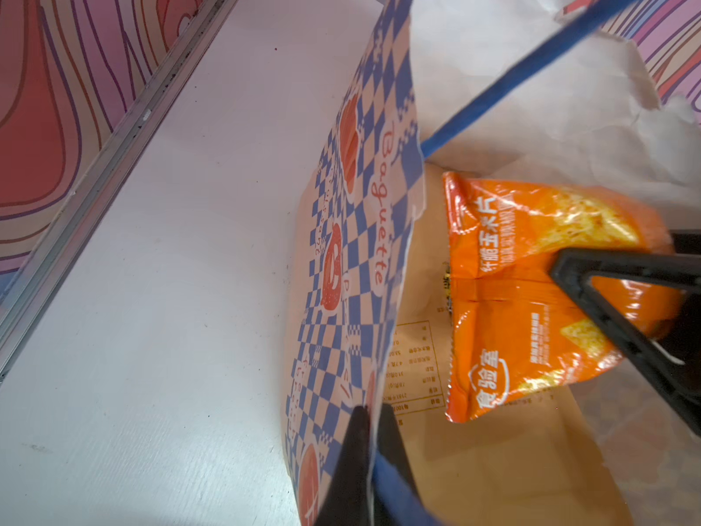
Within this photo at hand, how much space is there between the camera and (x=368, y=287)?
9.7 cm

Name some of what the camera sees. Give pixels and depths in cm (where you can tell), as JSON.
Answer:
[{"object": "blue cord handle", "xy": [510, 78]}, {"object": "orange snack packet", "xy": [510, 318], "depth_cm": 13.8}]

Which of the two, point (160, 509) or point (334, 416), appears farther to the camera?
point (160, 509)

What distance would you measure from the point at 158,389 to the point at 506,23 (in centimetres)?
37.2

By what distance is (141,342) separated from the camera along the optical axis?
0.963 ft

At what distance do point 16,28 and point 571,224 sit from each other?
0.407 metres

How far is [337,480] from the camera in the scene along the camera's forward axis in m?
0.066

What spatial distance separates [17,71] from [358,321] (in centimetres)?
35.4

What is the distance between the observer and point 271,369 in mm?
315

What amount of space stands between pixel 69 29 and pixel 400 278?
1.283 feet

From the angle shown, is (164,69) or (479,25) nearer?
(479,25)

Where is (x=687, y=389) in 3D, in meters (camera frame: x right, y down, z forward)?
(0.131, 0.046, 0.108)

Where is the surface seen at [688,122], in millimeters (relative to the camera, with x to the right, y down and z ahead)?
(175, -68, 142)

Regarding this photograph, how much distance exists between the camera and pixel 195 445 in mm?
287

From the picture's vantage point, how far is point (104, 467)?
0.270 metres

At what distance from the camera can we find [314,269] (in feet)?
0.612

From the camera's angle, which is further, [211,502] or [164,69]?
[164,69]

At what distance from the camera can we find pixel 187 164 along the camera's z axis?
1.102 ft
